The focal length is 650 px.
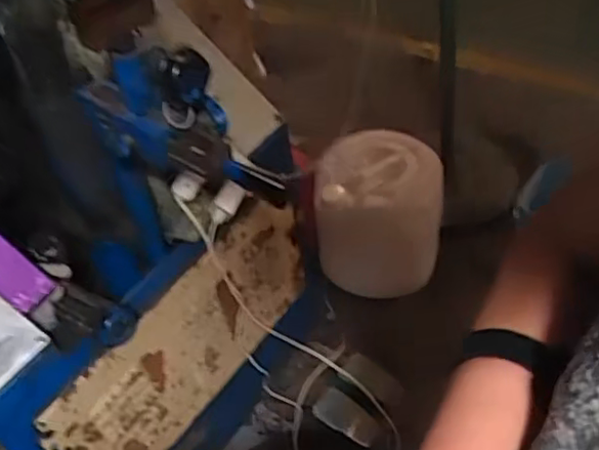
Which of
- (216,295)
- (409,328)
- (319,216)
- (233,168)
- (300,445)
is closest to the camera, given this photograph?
(233,168)

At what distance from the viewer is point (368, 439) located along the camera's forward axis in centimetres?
129.5

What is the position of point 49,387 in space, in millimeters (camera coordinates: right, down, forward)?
(-327, 216, 872)

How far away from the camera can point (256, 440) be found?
1423mm

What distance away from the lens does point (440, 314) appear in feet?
5.647

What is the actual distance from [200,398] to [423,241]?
0.726 m

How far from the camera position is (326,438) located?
129.2 cm

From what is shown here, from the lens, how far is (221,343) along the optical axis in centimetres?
118.6

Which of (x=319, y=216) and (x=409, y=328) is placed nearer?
(x=319, y=216)

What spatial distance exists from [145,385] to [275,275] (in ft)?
1.164

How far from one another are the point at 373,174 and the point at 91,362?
83.3 centimetres

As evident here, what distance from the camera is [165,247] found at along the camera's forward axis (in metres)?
1.007

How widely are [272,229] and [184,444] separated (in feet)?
1.455

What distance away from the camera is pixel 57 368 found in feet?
2.851

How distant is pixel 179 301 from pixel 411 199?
72.1 cm

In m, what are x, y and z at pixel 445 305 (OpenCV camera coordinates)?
(0.397, 0.220, 1.718)

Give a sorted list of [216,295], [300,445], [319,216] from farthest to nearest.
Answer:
1. [319,216]
2. [300,445]
3. [216,295]

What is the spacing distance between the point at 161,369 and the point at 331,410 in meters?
0.422

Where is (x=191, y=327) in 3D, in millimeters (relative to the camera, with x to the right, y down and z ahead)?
(-177, 172, 1087)

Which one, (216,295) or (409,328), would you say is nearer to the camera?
(216,295)

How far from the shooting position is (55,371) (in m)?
0.869

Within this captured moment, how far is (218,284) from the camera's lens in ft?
3.661

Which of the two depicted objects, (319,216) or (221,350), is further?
(319,216)
